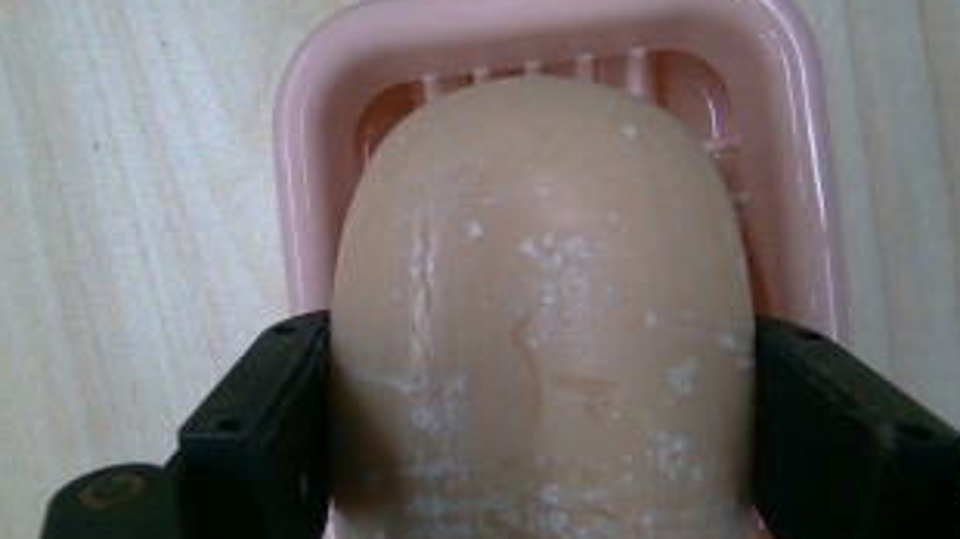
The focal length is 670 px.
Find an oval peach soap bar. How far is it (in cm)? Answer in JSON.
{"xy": [540, 379], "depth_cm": 7.1}
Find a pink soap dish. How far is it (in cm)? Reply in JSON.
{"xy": [676, 29], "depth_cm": 9.8}
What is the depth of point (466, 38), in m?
0.098
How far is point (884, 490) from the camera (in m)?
0.065
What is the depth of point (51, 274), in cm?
14.1
